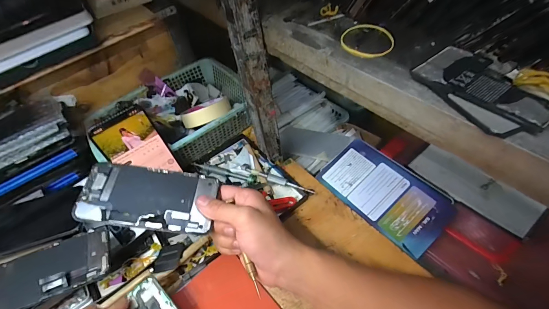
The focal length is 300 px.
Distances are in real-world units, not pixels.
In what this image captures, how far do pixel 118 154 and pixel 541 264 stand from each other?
1.807 ft

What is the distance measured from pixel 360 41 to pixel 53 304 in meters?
0.47

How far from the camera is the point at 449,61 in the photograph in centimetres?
23.8

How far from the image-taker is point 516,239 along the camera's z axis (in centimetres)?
37.9

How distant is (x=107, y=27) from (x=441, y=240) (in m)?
0.57

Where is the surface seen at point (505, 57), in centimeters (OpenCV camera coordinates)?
(18.7, -7.9, 24.1)

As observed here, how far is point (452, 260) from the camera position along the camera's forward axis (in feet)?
1.29

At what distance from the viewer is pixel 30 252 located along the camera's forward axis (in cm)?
38.4

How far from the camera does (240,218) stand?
30.8cm

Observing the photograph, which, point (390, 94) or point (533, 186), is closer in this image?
point (533, 186)

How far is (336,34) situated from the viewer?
30.8 centimetres

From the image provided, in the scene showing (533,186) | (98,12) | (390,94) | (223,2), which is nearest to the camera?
(533,186)

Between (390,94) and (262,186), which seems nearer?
(390,94)

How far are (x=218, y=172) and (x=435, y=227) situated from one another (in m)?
0.33

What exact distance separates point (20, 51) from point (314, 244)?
0.45 metres

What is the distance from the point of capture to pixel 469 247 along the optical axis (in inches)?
15.69

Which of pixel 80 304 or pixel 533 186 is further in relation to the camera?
pixel 80 304

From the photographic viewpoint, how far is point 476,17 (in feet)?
0.76

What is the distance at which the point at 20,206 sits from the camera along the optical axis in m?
0.48

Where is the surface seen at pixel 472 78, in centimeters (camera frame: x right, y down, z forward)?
(14.8, -5.6, 22.3)

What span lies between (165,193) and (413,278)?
290 millimetres

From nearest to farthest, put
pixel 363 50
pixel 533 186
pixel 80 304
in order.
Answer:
pixel 533 186
pixel 363 50
pixel 80 304

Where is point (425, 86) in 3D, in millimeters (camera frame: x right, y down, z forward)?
(120, -54, 238)
